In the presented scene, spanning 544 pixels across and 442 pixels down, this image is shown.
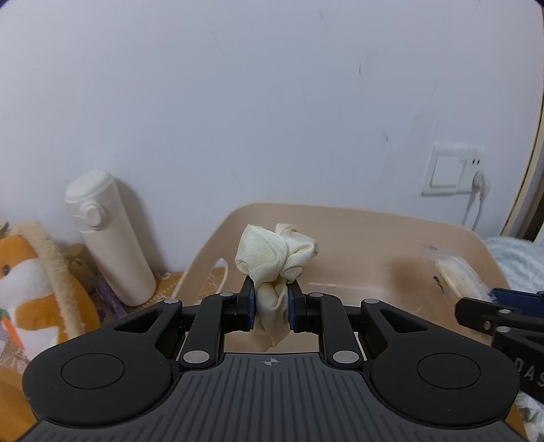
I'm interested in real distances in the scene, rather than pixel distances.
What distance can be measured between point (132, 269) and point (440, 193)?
0.467m

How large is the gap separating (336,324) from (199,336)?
45 millimetres

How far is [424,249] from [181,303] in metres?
0.276

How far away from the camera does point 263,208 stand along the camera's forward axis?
0.277m

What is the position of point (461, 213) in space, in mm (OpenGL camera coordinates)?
(373, 19, -397)

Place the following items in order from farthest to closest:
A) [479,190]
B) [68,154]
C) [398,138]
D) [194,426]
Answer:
[479,190] → [398,138] → [68,154] → [194,426]

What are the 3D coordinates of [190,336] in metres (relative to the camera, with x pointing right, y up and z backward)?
(-0.025, -0.035, -0.070)

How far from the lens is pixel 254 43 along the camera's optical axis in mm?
207

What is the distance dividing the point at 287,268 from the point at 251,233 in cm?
2.7

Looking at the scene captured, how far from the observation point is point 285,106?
25.2 cm

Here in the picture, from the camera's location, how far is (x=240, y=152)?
27.6 cm

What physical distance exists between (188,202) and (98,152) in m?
0.131

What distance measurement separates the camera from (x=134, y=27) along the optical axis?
0.170m

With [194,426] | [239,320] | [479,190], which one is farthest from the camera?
[479,190]

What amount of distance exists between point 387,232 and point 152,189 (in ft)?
0.920

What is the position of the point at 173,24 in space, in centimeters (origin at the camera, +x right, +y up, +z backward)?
(-9.6, 19.6, -17.9)

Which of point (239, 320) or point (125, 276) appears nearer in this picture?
point (239, 320)

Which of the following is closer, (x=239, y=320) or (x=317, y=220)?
(x=239, y=320)

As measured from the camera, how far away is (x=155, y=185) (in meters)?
0.280

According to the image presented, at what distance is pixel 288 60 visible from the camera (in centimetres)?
22.3

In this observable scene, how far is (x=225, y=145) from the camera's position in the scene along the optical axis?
0.878ft

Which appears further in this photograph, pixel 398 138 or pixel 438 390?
pixel 398 138

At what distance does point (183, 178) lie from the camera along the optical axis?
0.925ft
